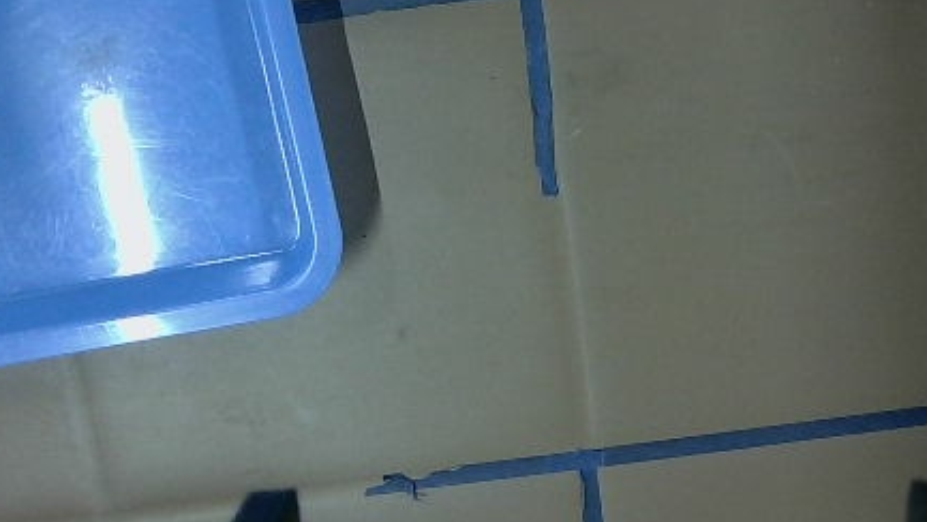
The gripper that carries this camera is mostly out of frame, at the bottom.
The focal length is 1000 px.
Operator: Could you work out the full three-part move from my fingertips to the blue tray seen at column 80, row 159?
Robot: It's 22.1 cm left, 1.9 cm up and 31.1 cm forward.
